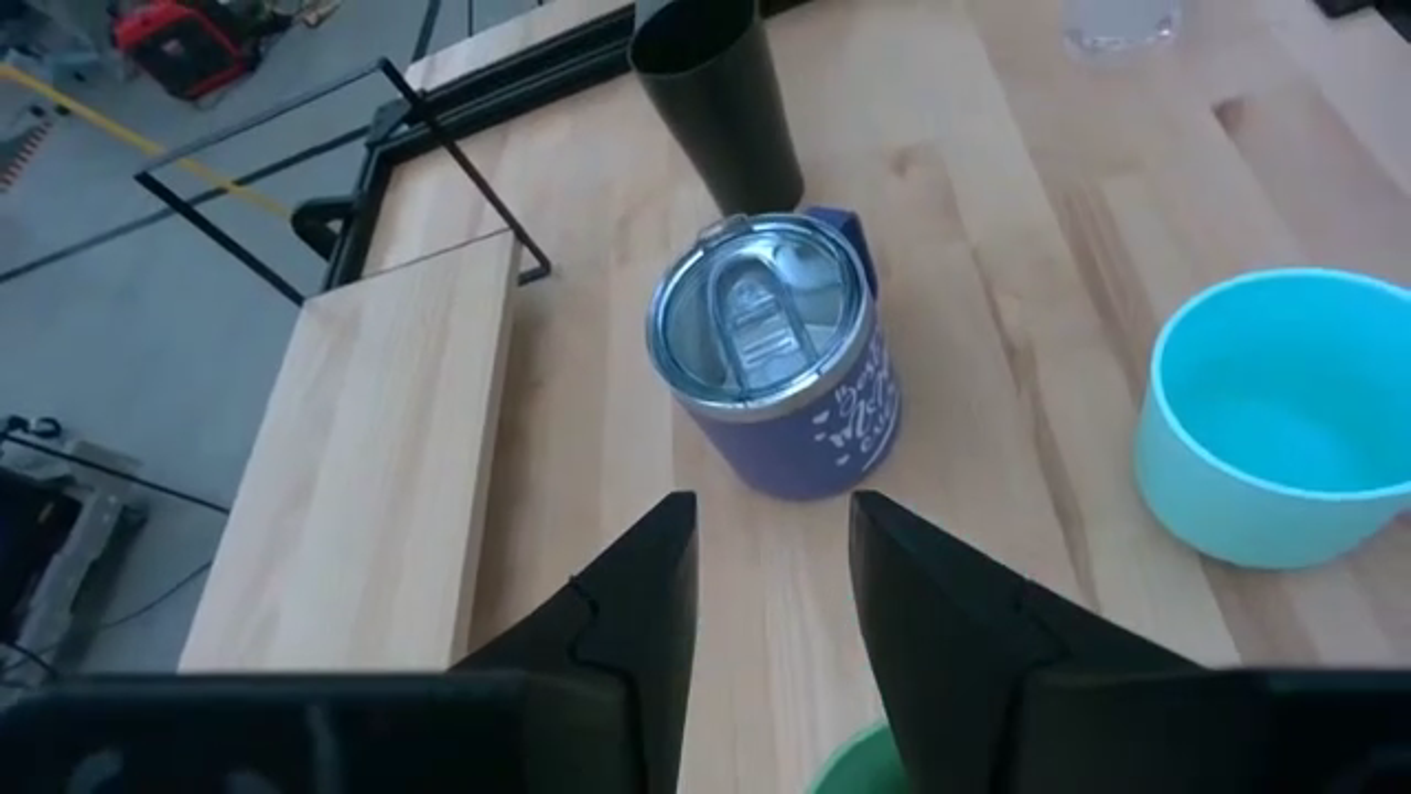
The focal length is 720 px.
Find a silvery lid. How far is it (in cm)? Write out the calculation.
Pixel: (761, 305)
Edges: (651, 310), (865, 310)
Apparent size = 865 - 651 = 214 px
Actual size ≈ 9.6 cm
Distance from the camera = focal length × actual size / apparent size = 720 × 9.6 / 214 = 32.3 cm
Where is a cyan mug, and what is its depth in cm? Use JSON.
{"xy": [1275, 411], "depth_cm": 29.2}
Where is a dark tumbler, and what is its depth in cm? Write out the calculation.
Pixel: (722, 117)
Edges: (663, 118), (778, 89)
Apparent size = √((778 - 663)² + (118 - 89)²) = 119 px
Actual size ≈ 6.8 cm
Distance from the camera = focal length × actual size / apparent size = 720 × 6.8 / 119 = 41.1 cm
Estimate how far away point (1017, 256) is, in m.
0.392
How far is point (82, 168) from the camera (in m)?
3.526
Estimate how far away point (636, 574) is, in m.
0.077
